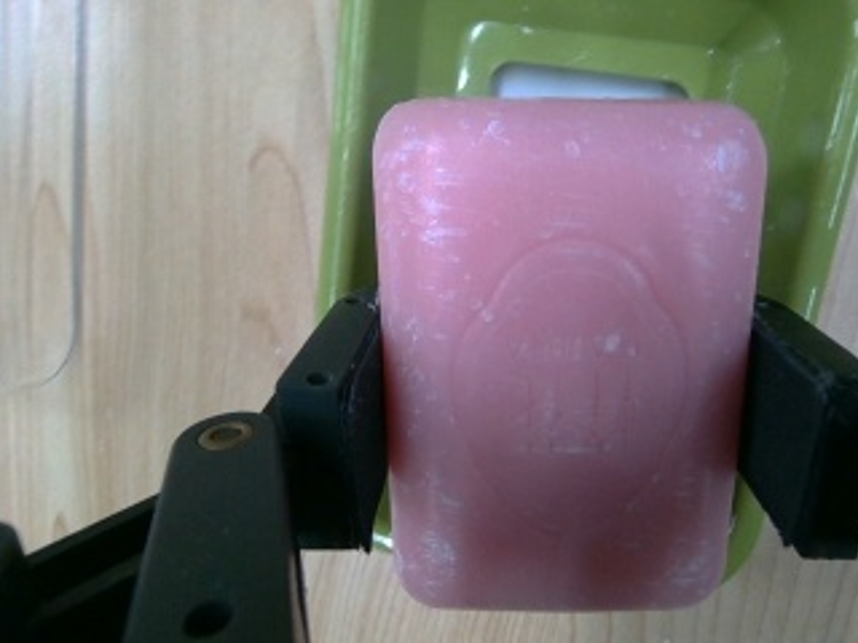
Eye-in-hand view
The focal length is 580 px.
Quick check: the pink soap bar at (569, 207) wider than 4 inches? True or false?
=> False
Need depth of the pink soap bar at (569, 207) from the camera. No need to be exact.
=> Depth: 0.07 metres.
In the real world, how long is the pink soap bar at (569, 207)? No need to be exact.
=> Around 0.07 metres, longest side.
